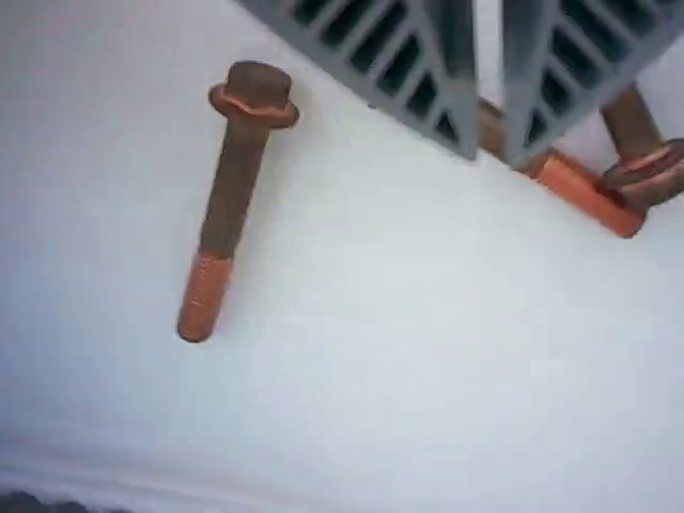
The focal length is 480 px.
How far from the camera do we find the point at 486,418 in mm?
232

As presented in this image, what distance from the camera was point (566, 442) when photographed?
230 millimetres

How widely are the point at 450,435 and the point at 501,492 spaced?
32mm

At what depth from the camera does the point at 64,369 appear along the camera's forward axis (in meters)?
0.23

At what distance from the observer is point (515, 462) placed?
0.22 m

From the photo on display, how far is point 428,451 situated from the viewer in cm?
22.3

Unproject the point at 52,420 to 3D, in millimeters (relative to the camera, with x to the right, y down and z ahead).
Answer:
(-129, 73, 216)

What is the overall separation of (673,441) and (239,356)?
215 millimetres

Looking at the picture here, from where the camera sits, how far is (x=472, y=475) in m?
0.22

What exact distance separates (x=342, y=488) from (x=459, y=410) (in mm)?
65

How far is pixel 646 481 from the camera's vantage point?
22.5 centimetres

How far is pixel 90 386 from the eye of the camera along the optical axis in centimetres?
22.3

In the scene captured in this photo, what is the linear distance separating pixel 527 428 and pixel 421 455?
54mm

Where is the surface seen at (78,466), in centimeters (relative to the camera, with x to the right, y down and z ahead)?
(-11.3, 9.0, 20.9)
